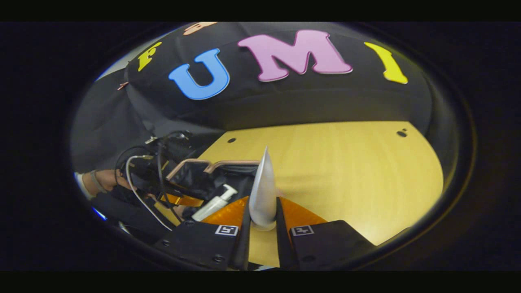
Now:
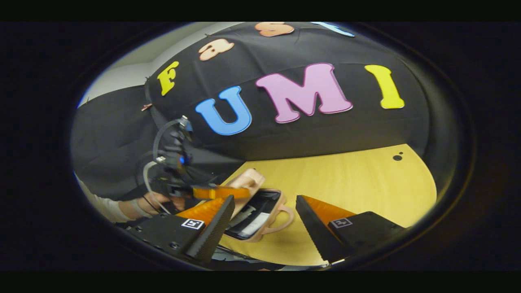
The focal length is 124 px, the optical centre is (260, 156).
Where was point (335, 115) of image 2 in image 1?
[332, 77]
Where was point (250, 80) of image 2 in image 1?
[231, 42]
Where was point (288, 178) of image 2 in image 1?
[275, 148]
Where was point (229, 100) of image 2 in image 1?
[205, 63]
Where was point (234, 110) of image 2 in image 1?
[210, 72]
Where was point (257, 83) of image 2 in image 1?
[239, 43]
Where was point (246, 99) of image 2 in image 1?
[224, 60]
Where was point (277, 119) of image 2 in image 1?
[261, 76]
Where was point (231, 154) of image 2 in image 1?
[208, 123]
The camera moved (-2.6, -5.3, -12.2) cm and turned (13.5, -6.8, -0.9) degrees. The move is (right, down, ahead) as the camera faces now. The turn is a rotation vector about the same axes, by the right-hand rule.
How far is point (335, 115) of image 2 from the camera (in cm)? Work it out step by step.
Match in image 1: (332, 77)
Lens distortion: too large to triangulate
Estimated depth ≈ 48.6 cm
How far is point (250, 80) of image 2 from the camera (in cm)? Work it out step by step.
Match in image 1: (231, 42)
Lens distortion: too large to triangulate
Estimated depth ≈ 50.3 cm
